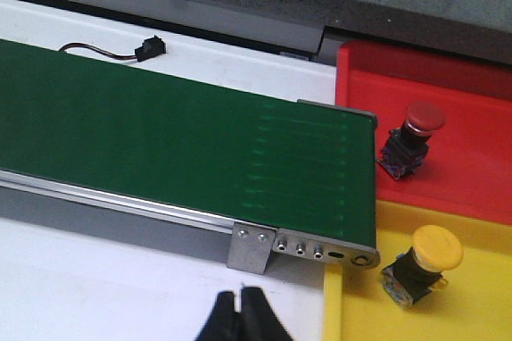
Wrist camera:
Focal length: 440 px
If the camera pans left, will the red-capped button located at (426, 116) drift toward the middle of the frame? no
If a spotlight crossed the photo starting at the right edge, would it light the red-capped button located at (426, 116) before or after lighting the centre? before
